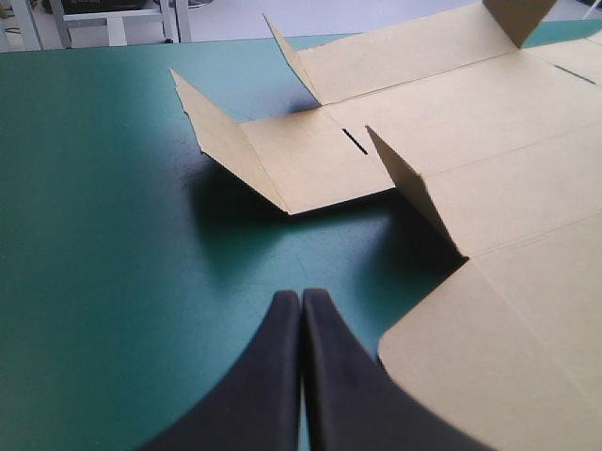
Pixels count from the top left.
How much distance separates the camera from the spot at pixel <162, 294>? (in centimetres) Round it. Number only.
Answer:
34
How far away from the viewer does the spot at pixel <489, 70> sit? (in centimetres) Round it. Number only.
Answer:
63
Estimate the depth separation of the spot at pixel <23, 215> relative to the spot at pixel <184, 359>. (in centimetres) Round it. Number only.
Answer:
10
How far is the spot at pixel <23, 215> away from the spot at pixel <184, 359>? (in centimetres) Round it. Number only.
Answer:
21
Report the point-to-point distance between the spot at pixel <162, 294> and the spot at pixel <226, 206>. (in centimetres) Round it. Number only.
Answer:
11
